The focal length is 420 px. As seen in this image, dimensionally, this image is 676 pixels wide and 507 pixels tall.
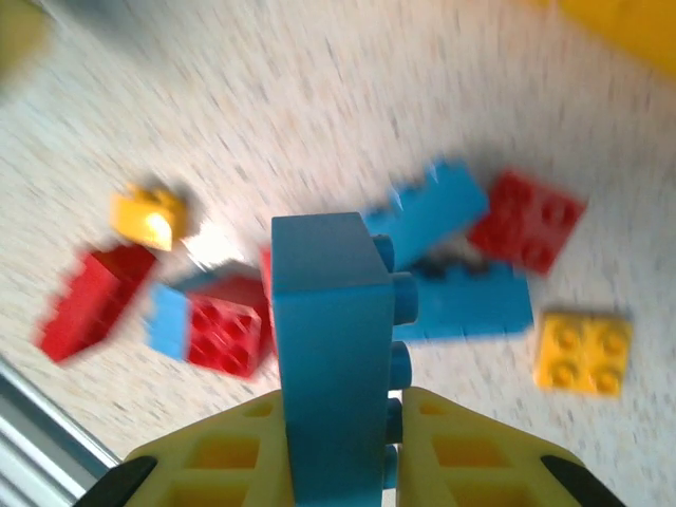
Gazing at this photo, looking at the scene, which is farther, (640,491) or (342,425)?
(640,491)

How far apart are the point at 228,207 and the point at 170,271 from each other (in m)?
0.05

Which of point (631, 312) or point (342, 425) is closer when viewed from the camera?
point (342, 425)

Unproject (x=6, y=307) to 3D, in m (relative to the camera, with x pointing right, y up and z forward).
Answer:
(-0.199, -0.030, 0.244)

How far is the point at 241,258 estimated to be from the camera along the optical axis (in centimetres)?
20.2

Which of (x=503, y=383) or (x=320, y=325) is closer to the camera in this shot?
(x=320, y=325)

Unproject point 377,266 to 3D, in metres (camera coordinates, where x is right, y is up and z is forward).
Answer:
(0.006, -0.001, 0.069)

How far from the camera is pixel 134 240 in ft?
0.69

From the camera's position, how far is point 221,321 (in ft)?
0.55

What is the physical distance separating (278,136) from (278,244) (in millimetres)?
120

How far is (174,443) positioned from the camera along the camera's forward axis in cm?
6.7

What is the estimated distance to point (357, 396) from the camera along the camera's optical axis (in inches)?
2.82

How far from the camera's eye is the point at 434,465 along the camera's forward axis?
0.06m

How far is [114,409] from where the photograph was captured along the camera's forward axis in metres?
0.24

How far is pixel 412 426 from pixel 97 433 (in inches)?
9.81

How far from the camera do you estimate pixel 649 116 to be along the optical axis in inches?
5.95

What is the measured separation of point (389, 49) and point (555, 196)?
0.287 feet
